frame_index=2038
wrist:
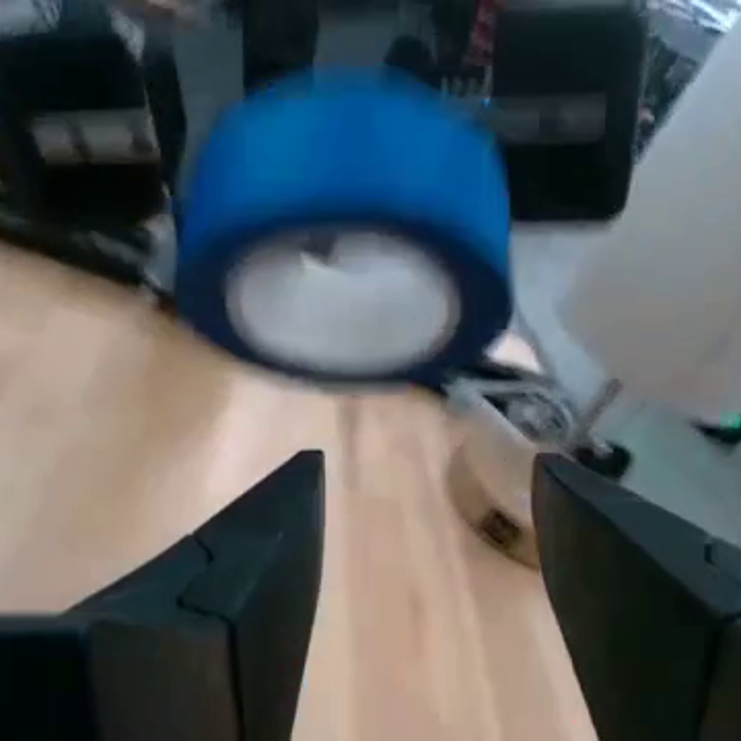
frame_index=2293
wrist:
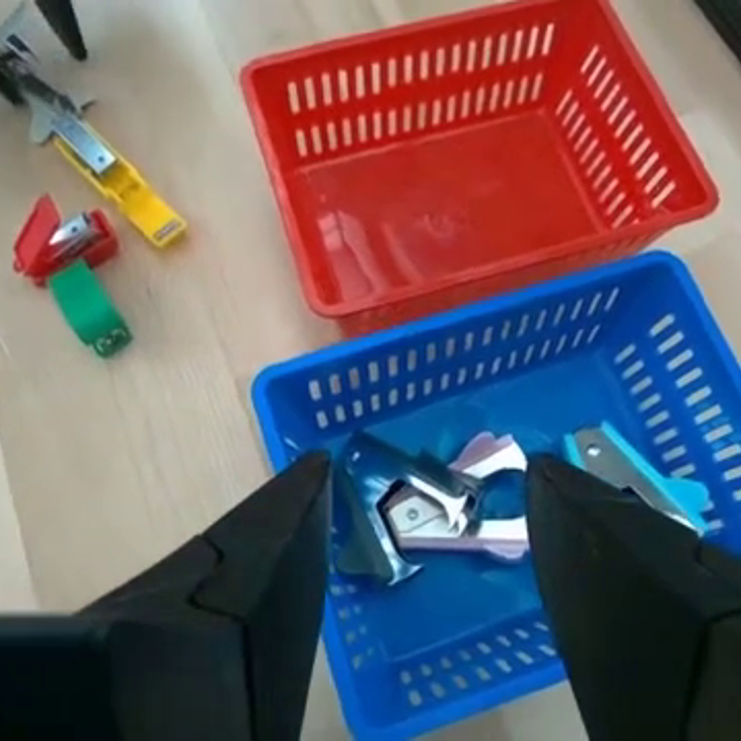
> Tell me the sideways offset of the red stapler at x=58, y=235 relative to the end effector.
5.4 in left
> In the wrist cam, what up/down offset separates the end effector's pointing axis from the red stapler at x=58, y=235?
0.5 in up
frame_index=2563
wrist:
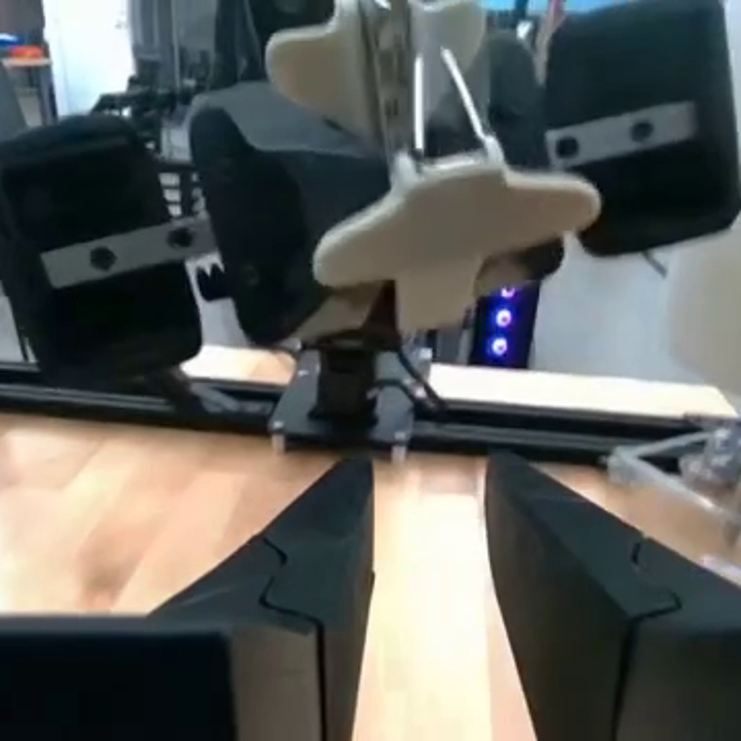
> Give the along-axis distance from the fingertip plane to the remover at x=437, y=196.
Around 1.0 in
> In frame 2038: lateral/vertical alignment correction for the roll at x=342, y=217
0.6 in left and 1.6 in up
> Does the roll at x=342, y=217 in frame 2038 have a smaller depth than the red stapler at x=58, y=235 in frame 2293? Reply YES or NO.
YES
